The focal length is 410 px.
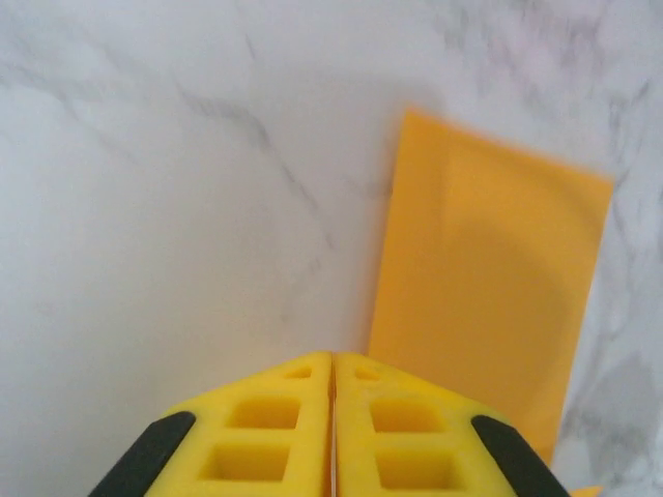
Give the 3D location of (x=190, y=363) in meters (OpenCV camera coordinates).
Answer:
(-0.031, 0.026, 0.088)

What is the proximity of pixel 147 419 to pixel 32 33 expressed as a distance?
0.08 m

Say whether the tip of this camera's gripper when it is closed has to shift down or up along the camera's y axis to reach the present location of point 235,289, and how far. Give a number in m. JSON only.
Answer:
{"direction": "up", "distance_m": 0.020}

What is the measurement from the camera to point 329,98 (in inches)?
3.75

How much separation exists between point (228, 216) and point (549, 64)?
0.11 m

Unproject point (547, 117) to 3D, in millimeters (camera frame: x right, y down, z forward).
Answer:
(71, -42, 131)

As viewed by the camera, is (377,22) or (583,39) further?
(583,39)

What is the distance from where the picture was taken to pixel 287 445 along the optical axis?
5.7 centimetres

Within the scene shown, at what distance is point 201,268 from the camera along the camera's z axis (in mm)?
87

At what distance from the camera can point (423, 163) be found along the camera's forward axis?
11.1 cm

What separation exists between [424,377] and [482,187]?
5.9cm

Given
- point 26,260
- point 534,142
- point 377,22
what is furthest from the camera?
point 534,142

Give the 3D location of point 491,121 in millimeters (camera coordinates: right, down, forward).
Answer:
(48, -37, 120)

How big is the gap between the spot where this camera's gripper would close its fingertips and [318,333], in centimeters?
1.1

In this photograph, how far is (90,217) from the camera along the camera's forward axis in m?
0.08

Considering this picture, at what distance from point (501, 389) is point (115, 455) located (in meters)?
0.12

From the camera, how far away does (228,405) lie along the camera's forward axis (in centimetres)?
6.7

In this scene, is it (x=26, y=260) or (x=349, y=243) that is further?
(x=349, y=243)

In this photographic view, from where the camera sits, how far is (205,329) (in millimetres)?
89

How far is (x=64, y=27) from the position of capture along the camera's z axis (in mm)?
71

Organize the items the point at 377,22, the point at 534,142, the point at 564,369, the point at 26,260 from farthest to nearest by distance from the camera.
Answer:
the point at 564,369, the point at 534,142, the point at 377,22, the point at 26,260

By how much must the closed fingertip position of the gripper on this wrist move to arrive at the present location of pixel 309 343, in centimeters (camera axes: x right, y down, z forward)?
(-0.6, -0.6, 0.6)

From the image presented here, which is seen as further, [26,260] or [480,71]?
[480,71]

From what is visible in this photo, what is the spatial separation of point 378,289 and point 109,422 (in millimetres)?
69

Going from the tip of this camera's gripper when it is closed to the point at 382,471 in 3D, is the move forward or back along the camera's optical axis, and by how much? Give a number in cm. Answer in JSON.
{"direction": "back", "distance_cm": 3.7}

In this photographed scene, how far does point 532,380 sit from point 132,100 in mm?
151

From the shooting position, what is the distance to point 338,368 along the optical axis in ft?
0.26
